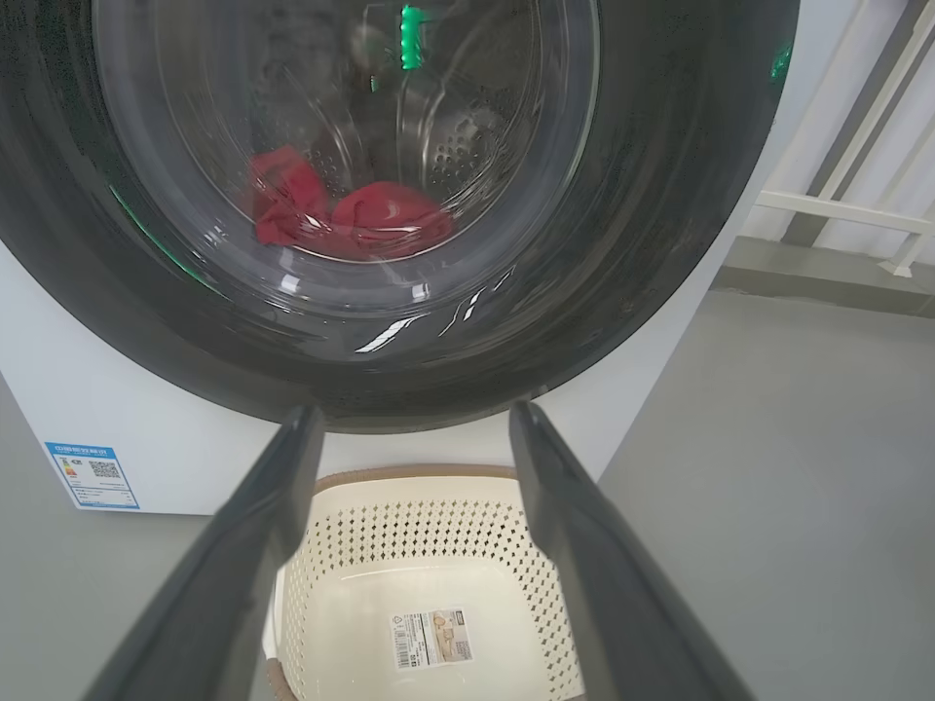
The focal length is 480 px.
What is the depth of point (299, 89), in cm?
37.3
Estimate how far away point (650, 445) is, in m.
0.758
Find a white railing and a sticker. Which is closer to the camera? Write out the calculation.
White railing: at (924, 227), depth ≈ 127.5 cm
Sticker: at (427, 634), depth ≈ 48.7 cm
Compare the depths: 48.7 < 127.5
Closer: sticker
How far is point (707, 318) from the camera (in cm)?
109.5
